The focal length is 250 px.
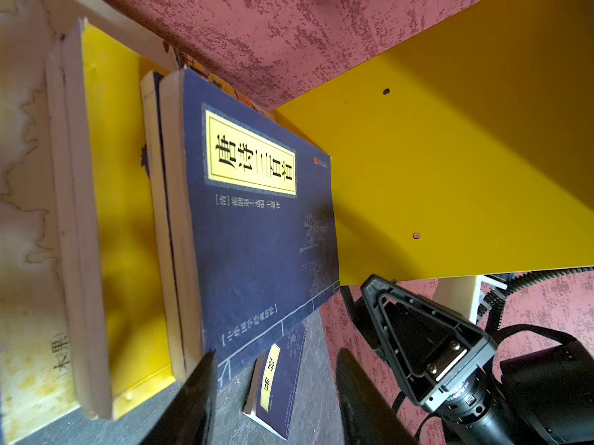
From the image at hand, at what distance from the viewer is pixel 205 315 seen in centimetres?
10.4

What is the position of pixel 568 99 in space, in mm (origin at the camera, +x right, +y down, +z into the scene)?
(189, -81, 191)

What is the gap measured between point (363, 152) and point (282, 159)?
111 mm

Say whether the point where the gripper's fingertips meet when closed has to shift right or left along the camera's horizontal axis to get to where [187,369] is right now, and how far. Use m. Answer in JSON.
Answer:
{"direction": "left", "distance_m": 0.039}

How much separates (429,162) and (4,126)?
0.274 metres

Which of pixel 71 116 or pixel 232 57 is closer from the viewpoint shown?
pixel 71 116

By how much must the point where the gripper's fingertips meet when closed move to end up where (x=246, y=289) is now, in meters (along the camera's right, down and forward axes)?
(-0.019, -0.017, 0.037)

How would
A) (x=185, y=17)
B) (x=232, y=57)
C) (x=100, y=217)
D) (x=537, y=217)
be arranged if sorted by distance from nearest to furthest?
(x=100, y=217) < (x=537, y=217) < (x=185, y=17) < (x=232, y=57)

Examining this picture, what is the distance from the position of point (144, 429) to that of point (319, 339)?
1.409ft

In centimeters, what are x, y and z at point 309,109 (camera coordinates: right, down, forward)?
(1.3, -11.6, 27.8)

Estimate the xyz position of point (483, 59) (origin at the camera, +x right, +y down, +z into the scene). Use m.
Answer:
(0.147, -0.121, 0.211)

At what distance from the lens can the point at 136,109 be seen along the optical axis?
0.108m

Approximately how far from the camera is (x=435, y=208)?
233 millimetres

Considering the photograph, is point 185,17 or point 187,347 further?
point 185,17

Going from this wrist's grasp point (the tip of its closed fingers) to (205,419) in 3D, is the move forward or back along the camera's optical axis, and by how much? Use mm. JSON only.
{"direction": "back", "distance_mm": 17}

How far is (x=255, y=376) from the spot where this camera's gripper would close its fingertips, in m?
0.354

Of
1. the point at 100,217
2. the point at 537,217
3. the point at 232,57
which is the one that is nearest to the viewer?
the point at 100,217

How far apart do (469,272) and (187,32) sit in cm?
34.0

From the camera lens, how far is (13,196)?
0.090m

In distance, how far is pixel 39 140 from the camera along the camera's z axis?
100 mm

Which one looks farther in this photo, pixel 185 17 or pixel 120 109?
pixel 185 17

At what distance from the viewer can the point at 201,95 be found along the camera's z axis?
4.44 inches

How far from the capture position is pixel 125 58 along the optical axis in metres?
0.106

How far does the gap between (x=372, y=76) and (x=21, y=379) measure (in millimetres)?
303

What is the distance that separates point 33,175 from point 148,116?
0.052 m

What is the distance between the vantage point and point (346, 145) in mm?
265

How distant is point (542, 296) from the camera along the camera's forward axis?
0.531 meters
